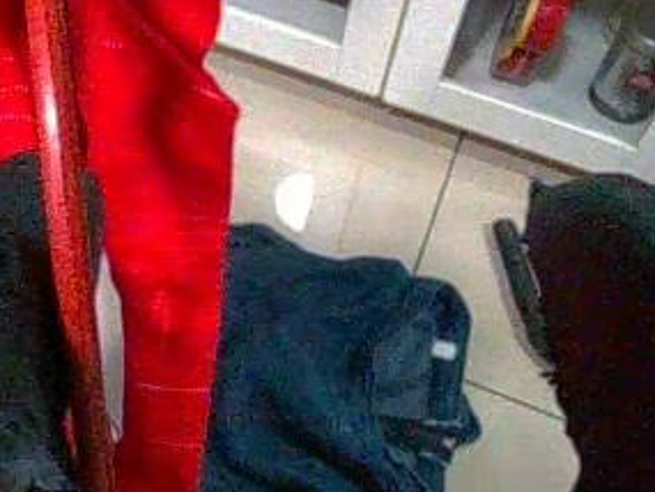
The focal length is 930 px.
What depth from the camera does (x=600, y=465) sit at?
9.2 centimetres

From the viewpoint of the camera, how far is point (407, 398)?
92.5 cm

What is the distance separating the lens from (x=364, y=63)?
3.689 ft

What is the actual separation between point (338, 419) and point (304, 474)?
0.187ft

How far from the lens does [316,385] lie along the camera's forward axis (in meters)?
0.852

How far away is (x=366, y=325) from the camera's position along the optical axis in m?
0.923

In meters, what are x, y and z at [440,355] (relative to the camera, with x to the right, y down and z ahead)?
(0.109, 0.106, 0.957)

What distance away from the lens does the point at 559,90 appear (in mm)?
1148

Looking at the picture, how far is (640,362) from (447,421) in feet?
2.883

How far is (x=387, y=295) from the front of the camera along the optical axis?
0.946m

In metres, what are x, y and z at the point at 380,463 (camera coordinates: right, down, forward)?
(0.044, 0.191, 0.863)

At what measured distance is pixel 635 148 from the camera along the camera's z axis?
1.094 m

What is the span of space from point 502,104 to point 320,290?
0.366m

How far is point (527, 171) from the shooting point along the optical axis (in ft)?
4.082

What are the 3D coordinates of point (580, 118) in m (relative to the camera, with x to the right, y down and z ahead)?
(0.298, -0.154, 1.126)
